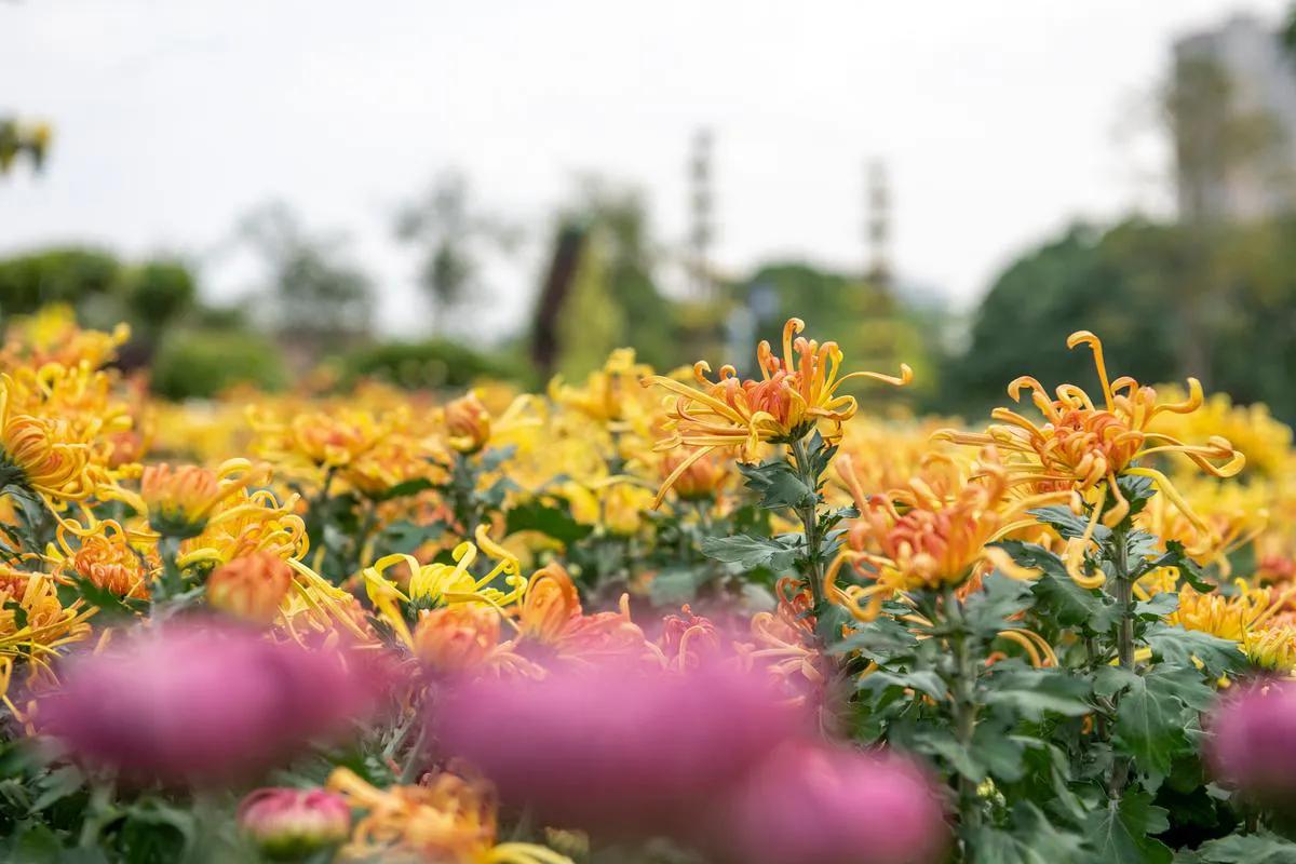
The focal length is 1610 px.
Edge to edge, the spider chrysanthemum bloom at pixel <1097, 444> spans 12.9 centimeters.
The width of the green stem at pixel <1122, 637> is 0.7 centimeters.
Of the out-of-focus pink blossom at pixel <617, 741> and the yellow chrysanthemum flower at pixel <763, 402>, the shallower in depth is the out-of-focus pink blossom.
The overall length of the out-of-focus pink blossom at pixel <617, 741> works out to 11.9 centimeters.
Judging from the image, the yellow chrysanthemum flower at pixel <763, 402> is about 11.4 centimeters long.
